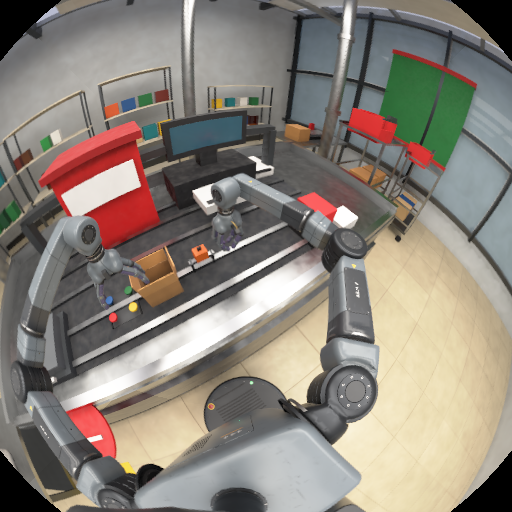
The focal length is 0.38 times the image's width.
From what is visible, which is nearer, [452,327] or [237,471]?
[237,471]

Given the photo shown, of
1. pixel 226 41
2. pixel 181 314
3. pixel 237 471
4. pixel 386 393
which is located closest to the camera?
pixel 237 471

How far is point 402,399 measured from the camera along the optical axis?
1.141 metres

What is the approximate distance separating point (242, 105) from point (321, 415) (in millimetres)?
4598

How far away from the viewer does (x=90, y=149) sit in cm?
54.6

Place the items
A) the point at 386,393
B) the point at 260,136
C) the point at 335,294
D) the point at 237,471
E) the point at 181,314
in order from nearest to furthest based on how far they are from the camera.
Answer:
the point at 237,471, the point at 335,294, the point at 181,314, the point at 386,393, the point at 260,136

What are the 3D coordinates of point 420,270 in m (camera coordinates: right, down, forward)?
(2.477, 0.218, 2.173)

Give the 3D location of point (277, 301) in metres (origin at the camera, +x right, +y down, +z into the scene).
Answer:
(0.090, 0.190, 0.792)

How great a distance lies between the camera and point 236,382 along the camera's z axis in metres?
1.131

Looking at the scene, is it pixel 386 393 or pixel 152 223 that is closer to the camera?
pixel 152 223

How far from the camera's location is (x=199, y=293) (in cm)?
84.1

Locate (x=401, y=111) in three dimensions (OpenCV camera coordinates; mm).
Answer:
(2672, -2654, 2117)

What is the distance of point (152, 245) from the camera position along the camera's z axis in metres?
1.000

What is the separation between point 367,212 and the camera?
53.53 inches

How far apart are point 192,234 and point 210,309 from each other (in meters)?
0.453

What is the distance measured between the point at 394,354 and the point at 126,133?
2.709 metres

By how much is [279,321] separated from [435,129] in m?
3.968

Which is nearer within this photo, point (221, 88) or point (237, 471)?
point (237, 471)

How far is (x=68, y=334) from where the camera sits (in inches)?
23.09

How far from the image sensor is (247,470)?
125mm

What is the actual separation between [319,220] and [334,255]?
112 millimetres

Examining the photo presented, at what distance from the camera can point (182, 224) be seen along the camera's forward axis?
3.660 feet

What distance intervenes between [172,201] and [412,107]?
4.117m
